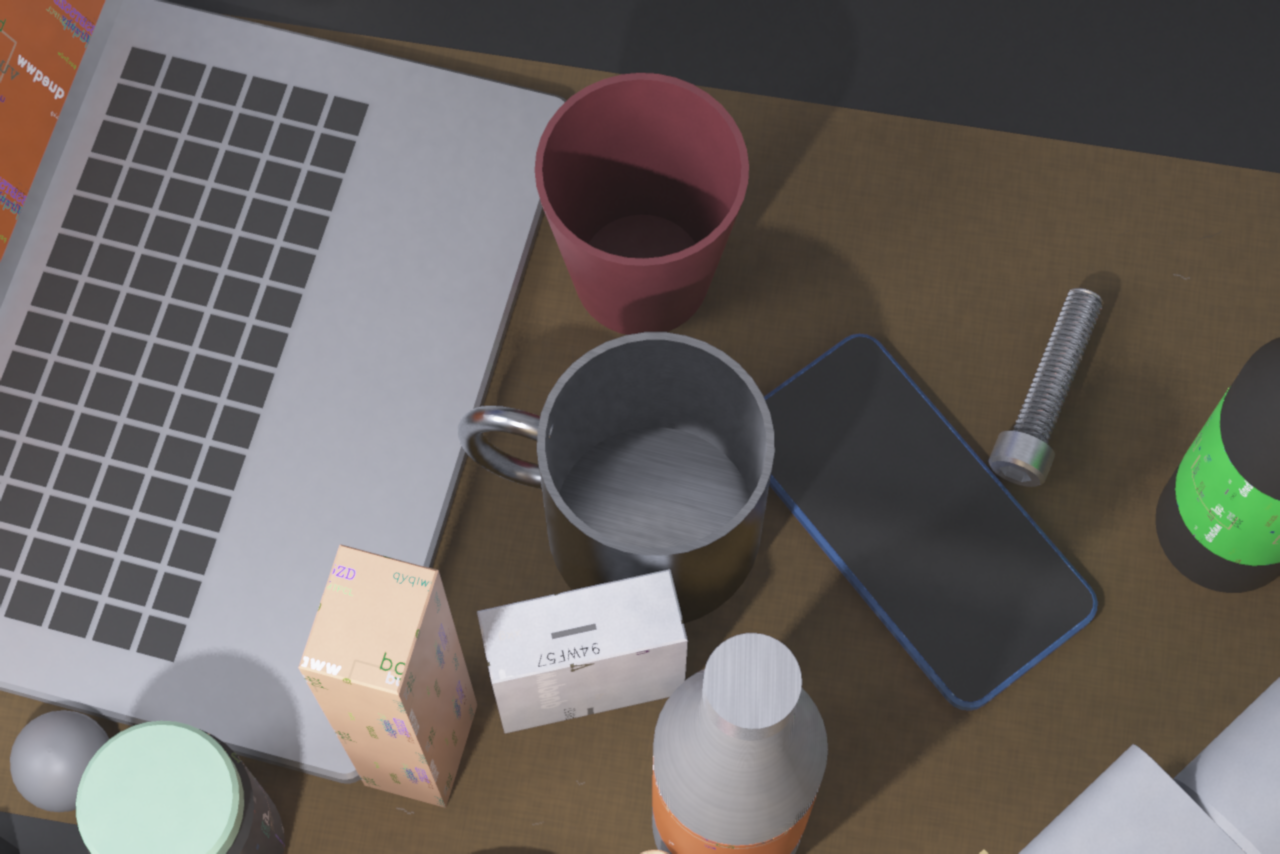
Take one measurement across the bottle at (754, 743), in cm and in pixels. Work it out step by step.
Physical size ≈ 5.9 cm
Edges: (654, 743), (826, 743)
Size in the image = 826 - 654 = 172 px
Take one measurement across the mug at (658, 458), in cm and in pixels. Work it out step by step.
Physical size ≈ 10.7 cm
Edges: (549, 543), (755, 385)
Size in the image = √((755 - 549)² + (543 - 385)²) = 260 px
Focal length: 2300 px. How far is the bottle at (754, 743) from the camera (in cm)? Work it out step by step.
Depth = focal length · physical size / size in the image = 2300 · 5.9 / 172 = 78.9 cm
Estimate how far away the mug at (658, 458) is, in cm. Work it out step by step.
Depth = focal length · physical size / size in the image = 2300 · 10.7 / 260 = 94.7 cm
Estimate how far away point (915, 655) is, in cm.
94.0
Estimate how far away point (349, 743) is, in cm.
85.1
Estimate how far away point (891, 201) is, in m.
1.019
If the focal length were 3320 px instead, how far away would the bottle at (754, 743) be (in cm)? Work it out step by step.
Depth = focal length · physical size / size in the image = 3320 · 5.9 / 172 = 113.9 cm
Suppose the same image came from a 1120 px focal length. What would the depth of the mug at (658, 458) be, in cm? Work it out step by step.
Depth = focal length · physical size / size in the image = 1120 · 10.7 / 260 = 46.1 cm
